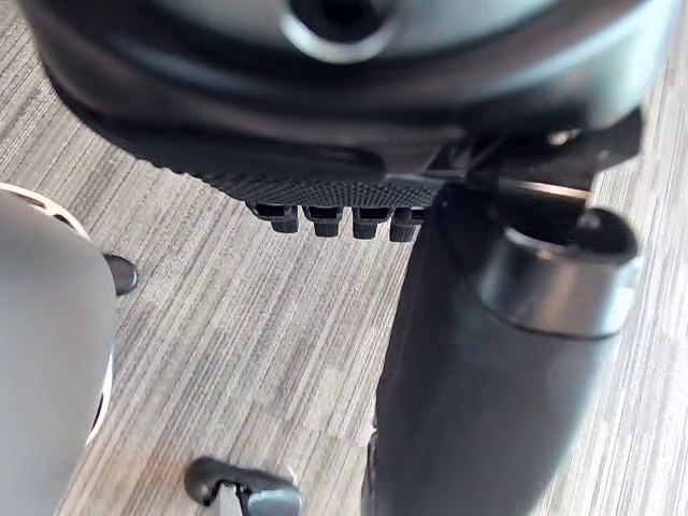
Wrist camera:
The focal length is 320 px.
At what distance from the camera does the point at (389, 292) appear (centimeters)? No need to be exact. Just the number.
65

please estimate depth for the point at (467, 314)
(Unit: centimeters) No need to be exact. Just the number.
5

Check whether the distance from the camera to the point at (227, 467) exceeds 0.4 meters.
yes

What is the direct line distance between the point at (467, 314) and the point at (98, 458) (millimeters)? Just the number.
657

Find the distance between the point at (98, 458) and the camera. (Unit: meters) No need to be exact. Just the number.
0.48

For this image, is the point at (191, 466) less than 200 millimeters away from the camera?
no

